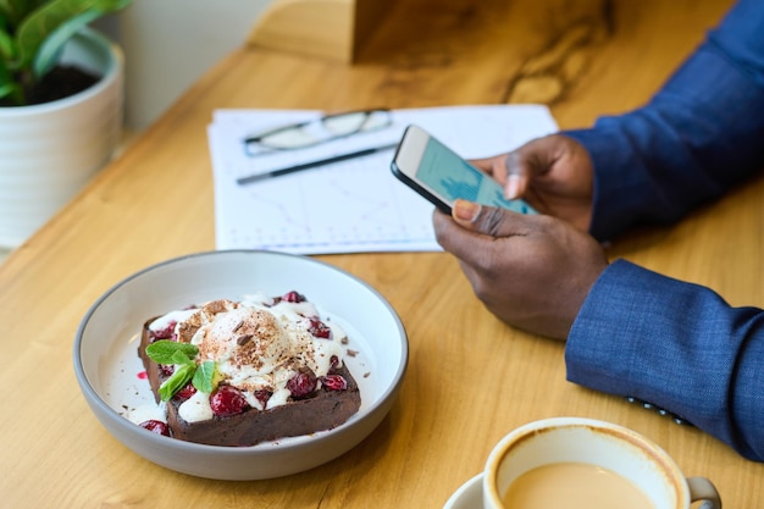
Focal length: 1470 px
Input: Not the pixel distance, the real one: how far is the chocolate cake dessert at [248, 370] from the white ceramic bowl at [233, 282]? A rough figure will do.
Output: 140 millimeters
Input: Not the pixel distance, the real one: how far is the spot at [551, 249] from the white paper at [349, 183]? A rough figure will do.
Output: 250 millimeters
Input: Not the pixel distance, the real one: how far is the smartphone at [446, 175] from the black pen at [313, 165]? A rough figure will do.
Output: 200 millimeters
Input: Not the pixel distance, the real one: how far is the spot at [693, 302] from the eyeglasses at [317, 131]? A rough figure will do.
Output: 422 millimeters
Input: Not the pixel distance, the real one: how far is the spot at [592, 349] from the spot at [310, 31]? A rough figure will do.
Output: 568 millimeters
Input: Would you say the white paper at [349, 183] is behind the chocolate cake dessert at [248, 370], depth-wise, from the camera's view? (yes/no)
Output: yes
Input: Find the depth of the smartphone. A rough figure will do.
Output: 1031 millimeters
